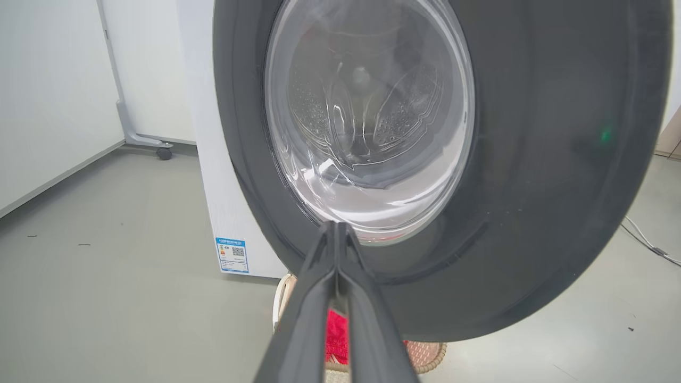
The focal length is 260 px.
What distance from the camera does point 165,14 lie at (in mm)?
816

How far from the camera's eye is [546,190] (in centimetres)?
15.4

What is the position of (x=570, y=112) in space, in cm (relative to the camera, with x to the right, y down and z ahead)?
(12.3, -5.1, 13.5)

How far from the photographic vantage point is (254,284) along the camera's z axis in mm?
641

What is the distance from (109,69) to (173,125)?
0.278 meters

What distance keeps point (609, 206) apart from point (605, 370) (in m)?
0.744

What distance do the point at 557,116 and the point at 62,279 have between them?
0.919 meters

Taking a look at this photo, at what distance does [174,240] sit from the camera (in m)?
0.731

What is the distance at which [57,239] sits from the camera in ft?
2.204

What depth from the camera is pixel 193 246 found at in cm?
72.3

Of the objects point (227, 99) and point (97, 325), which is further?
point (97, 325)

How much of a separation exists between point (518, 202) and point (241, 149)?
0.388m

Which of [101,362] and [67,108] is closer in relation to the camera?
[101,362]

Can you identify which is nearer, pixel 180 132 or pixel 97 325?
pixel 97 325

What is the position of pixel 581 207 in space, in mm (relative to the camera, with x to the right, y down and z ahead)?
(133, 1, 141)

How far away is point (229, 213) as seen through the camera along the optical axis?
526mm

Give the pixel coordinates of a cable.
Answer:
(648, 244)

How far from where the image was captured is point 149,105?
0.993m
